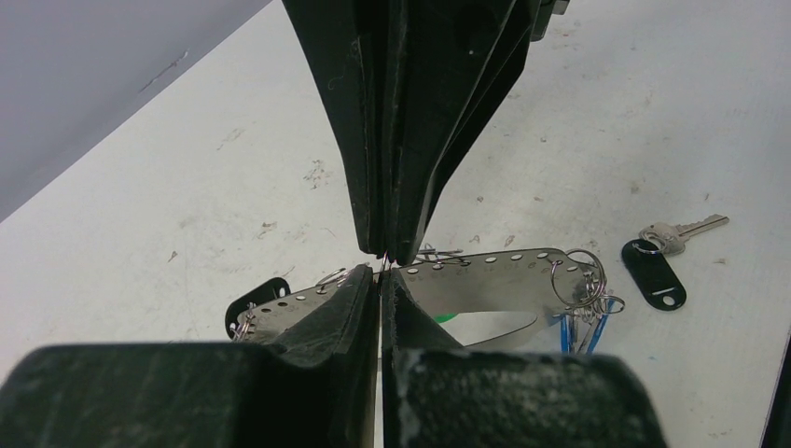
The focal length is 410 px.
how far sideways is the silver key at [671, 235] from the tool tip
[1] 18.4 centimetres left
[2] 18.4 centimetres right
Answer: 2
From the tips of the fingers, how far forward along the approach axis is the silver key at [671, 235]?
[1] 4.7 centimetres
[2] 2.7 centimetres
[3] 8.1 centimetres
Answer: 3
